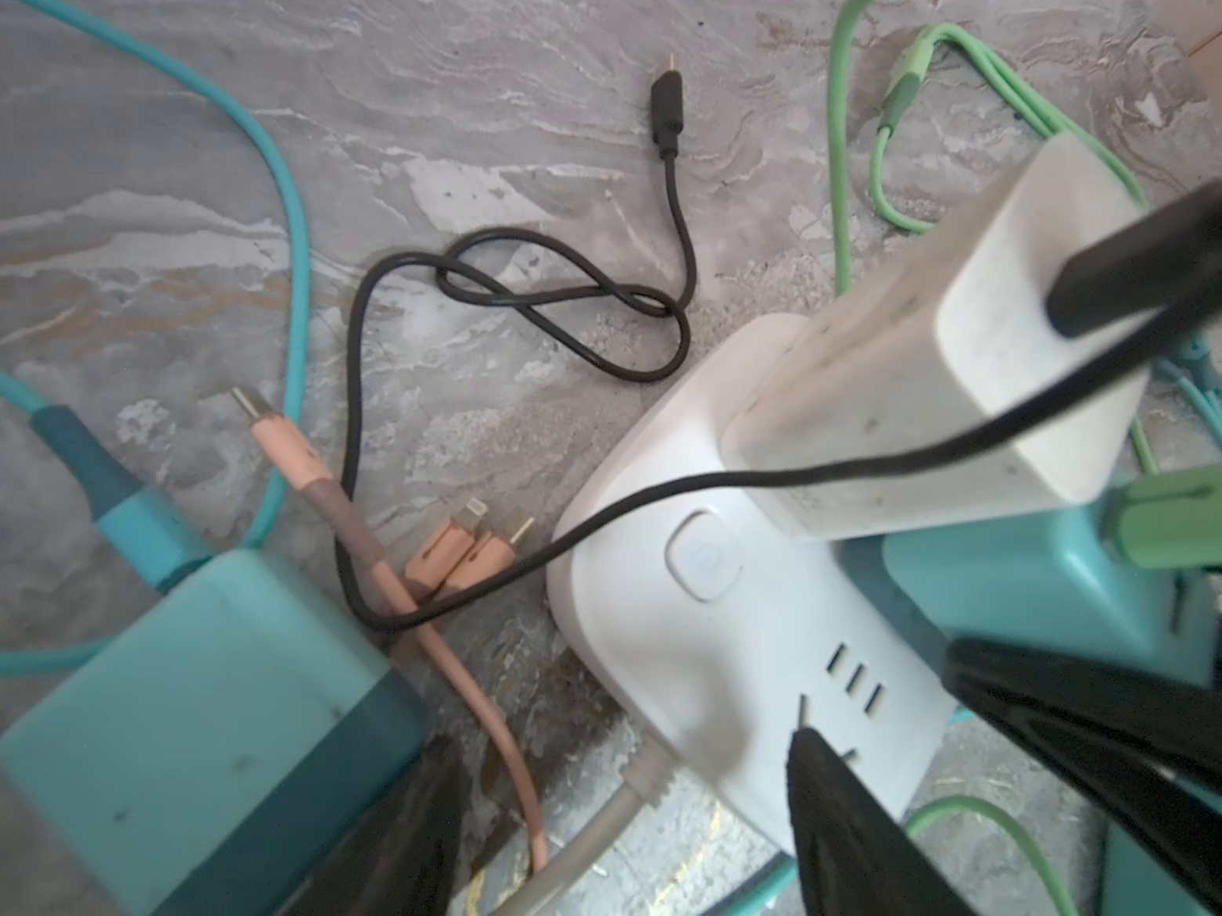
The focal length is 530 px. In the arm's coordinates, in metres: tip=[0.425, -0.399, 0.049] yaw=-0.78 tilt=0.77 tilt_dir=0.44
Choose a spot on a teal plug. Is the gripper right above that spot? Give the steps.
Teal plug: pixel (135, 517)
Where the gripper would land: (576, 722)
Error right in the image ≈ -0.083 m
Error up in the image ≈ 0.039 m
Image right, in the arm's axes = (cos(yaw), sin(yaw)) = (cos(-0.78), sin(-0.78)) = (0.711, -0.703)
Image up, in the arm's axes = (-sin(yaw), cos(yaw)) = (0.703, 0.711)
Move = error right × image right + error up × image up = -0.083 × (0.711, -0.703) + 0.039 × (0.703, 0.711) = (-0.032, 0.086) m
Goal = tip + move = (0.425, -0.399) + (-0.032, 0.086) = (0.393, -0.313) m
Length of the move = √((-0.032)² + 0.086²) = 0.092 m
Lined up (within 0.02 m)? 0.092 ≥ 0.02, so no
